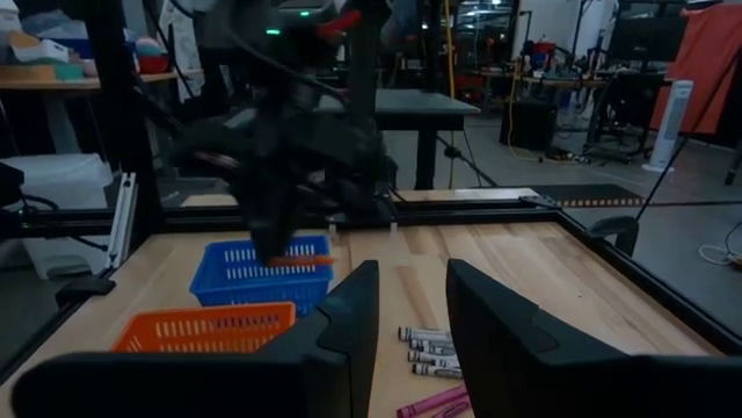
**Turning the photo upside down by spinning it 180 degrees, on which side would the orange tray located at (223, 329) appear, left or right?**
right

**If the gripper and the magenta crayon located at (438, 400) were listed in the camera's left-to-right order, would the magenta crayon located at (438, 400) come last?**
yes

